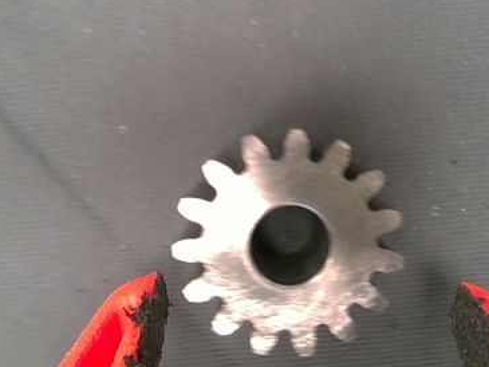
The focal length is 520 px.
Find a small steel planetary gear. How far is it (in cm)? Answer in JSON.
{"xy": [302, 289], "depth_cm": 11.1}
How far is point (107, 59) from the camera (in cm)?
11.1
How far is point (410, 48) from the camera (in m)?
0.112
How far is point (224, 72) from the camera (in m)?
0.112
